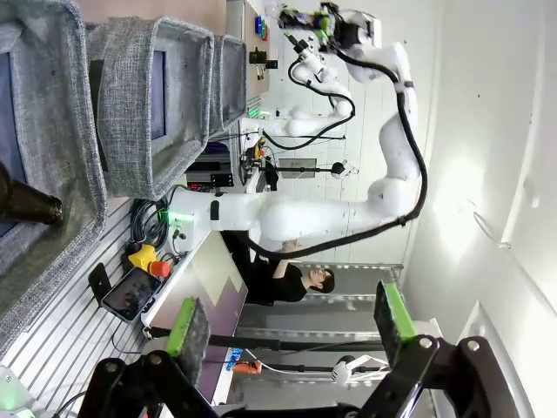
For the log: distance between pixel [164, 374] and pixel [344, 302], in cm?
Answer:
413.4 centimetres
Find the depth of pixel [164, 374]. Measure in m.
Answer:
0.090 metres
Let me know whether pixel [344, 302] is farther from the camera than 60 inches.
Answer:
Yes
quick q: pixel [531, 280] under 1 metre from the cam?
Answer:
No
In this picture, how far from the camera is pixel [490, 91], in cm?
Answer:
211.1 centimetres
